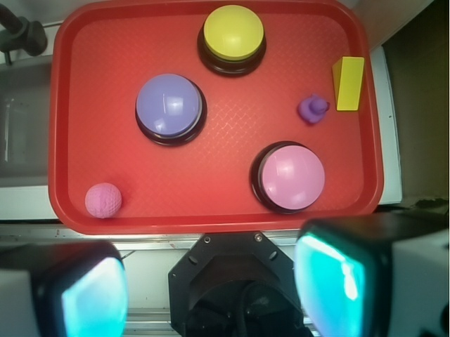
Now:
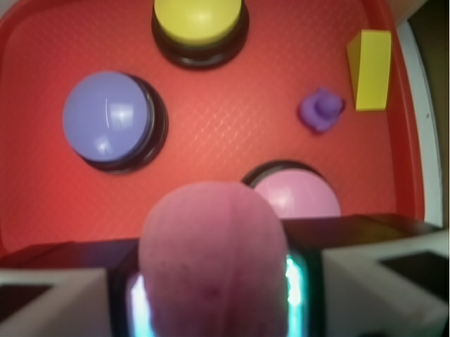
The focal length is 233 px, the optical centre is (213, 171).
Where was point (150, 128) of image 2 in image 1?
[199, 114]
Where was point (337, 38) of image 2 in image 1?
[326, 60]
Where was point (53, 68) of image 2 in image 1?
[118, 67]
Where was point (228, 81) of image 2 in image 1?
[250, 86]
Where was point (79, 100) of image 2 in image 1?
[151, 92]
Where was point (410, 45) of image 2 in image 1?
[378, 66]
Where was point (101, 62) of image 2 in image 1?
[157, 66]
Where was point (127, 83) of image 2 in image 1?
[185, 83]
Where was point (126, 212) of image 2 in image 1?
[173, 175]
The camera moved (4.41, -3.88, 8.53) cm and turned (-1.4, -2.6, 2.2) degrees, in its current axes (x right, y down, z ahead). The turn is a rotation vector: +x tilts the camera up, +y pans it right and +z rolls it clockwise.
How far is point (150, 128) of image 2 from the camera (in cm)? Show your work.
In image 1: (199, 114)
Lens distortion: small
Corrected for the turn = (199, 114) rotated by (1.4, 2.6, -2.2) degrees = (207, 108)
Parallax in x = 207 - 150 = 57 px
Pixels from centre = 207 - 213 = -6 px
Depth = (focal length * move right - pixels from centre * move ahead) / parallax = (233 * 4.41 - (-6) * 8.53) / 57 = (1027.53 - (-51.18)) / 57 = 1078.71 / 57 = 18.9 cm
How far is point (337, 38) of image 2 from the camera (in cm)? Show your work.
In image 1: (326, 60)
Lens distortion: too large to triangulate
Depth by eye ≈ 21.4 cm
